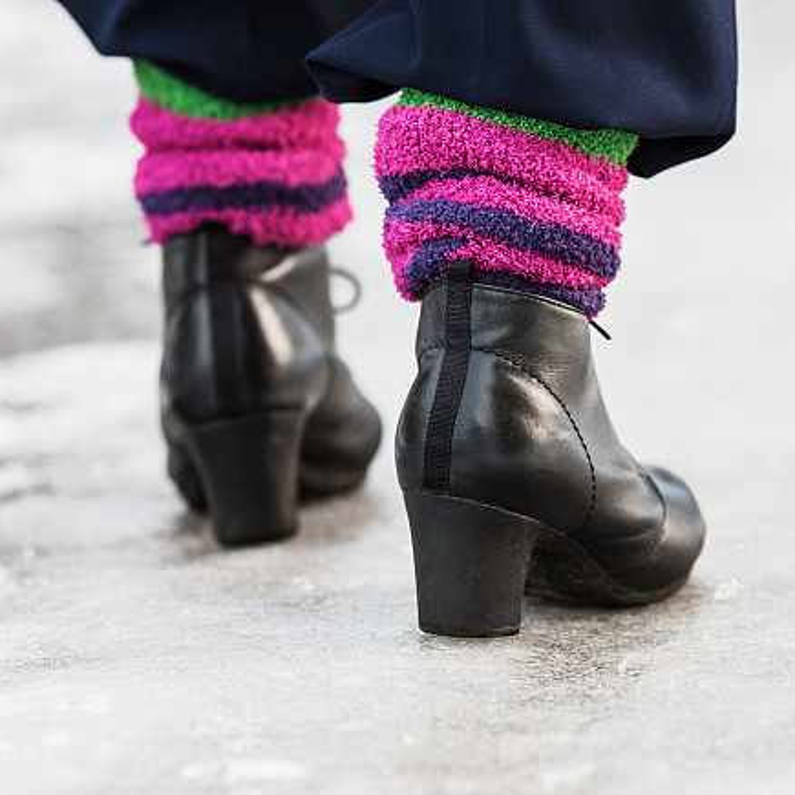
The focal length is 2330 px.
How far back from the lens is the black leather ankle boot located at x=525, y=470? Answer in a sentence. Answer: That's 1066 mm.
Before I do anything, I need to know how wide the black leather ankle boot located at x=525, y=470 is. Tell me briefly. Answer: Approximately 103 mm.
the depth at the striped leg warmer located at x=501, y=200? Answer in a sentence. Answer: It's about 1044 mm away.
